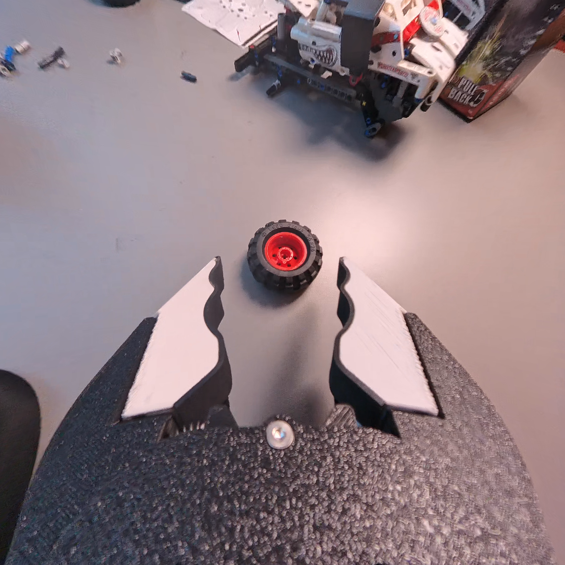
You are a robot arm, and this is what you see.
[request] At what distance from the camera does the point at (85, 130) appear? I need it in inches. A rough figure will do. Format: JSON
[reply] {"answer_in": 9}
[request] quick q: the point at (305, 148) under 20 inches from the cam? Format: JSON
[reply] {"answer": true}
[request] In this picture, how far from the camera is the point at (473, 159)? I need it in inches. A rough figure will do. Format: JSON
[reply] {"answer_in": 10}
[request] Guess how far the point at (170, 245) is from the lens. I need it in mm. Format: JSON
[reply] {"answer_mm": 191}
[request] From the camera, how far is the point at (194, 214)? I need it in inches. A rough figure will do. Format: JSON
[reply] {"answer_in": 8}
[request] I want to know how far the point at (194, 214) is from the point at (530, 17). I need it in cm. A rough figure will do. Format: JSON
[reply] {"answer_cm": 32}
